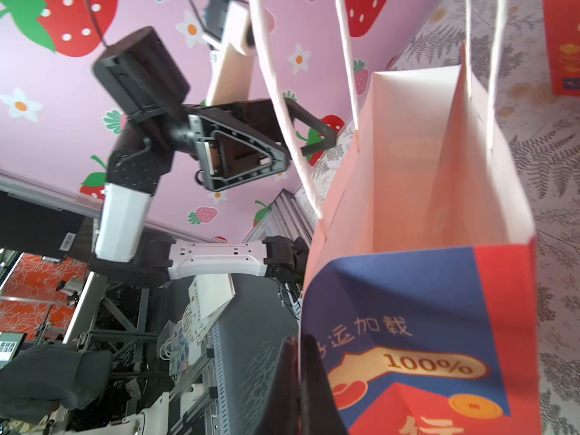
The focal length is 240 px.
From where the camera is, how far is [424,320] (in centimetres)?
8.5

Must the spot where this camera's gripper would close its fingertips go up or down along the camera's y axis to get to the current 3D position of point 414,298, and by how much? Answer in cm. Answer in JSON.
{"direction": "up", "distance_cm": 2.3}

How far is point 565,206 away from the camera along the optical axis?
32.9 centimetres

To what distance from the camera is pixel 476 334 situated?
0.081 m

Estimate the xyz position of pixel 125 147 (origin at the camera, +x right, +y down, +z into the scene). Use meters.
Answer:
(-0.184, -0.073, 0.278)

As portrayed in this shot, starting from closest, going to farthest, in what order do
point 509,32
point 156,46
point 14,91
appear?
point 156,46 < point 509,32 < point 14,91

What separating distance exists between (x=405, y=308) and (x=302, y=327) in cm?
3.7

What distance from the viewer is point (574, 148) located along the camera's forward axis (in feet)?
1.115

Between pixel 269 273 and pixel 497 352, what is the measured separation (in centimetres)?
49.9

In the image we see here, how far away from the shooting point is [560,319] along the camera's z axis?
0.989 feet

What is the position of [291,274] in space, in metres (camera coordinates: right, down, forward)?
(0.005, 0.127, 0.587)

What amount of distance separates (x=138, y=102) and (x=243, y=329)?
0.678 metres

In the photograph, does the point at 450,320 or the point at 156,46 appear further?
the point at 156,46

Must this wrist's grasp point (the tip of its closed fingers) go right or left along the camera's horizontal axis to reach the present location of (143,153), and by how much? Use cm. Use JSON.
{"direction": "left", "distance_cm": 17.1}

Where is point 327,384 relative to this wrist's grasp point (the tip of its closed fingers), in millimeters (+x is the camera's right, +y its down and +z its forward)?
(7, -4, -25)

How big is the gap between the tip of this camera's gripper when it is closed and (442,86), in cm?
21.5

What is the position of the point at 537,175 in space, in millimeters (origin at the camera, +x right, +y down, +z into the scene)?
(381, -61, 362)

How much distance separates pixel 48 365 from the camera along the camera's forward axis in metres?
1.980

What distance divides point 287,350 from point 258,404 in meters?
0.019

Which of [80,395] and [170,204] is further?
[80,395]

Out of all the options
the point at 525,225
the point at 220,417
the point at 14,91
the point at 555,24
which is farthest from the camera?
the point at 220,417

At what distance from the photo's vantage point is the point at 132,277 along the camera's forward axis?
433 mm

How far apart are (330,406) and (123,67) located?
28.7cm

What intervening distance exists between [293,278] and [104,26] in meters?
0.632

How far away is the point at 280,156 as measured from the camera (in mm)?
206

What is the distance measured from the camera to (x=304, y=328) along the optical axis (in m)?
0.088

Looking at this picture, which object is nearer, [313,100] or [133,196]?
[133,196]
